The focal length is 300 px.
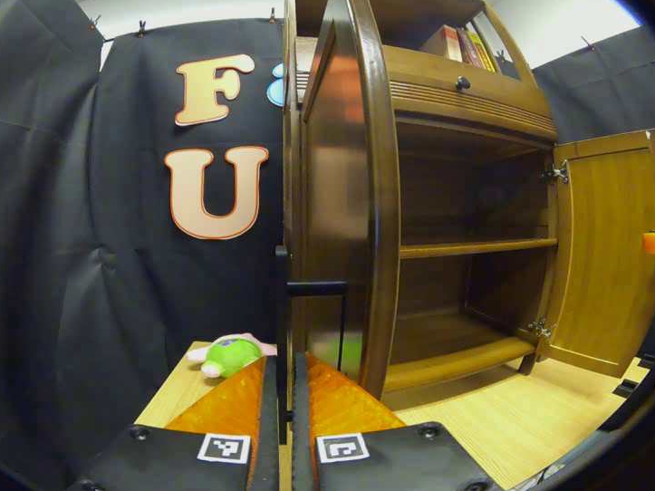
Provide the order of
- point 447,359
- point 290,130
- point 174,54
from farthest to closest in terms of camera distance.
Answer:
point 174,54
point 447,359
point 290,130

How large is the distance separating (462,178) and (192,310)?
937mm

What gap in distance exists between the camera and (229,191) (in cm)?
79.2

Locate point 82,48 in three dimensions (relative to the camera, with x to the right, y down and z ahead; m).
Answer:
(-0.814, -0.770, 0.487)

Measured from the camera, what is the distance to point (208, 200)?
787 millimetres

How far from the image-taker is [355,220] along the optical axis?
6.20 inches

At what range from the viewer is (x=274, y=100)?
789 mm

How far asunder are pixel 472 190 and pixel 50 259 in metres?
1.185

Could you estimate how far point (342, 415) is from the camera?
8.6 cm

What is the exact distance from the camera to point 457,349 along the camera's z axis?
57.1 centimetres

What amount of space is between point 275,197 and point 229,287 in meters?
0.343

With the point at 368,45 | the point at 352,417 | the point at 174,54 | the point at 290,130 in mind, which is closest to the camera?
the point at 352,417

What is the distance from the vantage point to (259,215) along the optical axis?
818 mm

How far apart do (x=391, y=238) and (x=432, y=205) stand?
66.1cm

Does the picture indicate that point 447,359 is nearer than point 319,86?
No

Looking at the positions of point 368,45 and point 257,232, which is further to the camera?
point 257,232

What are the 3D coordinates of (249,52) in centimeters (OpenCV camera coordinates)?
(-24.5, -76.6, 77.3)

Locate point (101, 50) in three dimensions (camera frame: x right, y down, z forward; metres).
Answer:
(-0.837, -0.849, 0.597)

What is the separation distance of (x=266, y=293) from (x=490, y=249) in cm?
65.7

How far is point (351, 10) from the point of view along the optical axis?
0.401 feet

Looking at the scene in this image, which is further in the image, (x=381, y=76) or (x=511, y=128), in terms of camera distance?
(x=511, y=128)

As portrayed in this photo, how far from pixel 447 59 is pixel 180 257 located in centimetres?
89.7

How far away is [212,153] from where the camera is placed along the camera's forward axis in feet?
2.526
